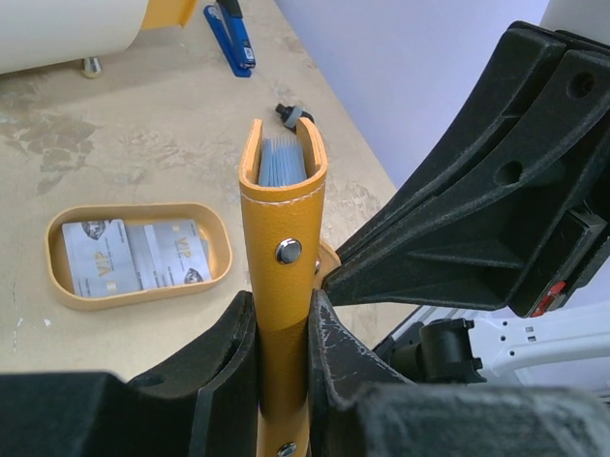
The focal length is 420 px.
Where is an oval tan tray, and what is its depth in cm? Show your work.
Pixel: (153, 212)
Opposite edges: (47, 262), (229, 244)
Size in pixels = √((229 − 47)² + (262 − 244)²) = 183 px
Real size ≈ 19.2 cm
Depth = focal length × real size ÷ size in pixels = 420 × 19.2 ÷ 183 = 44.1 cm
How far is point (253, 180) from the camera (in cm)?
9.9
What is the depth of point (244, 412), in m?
0.08
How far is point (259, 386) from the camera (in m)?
0.11
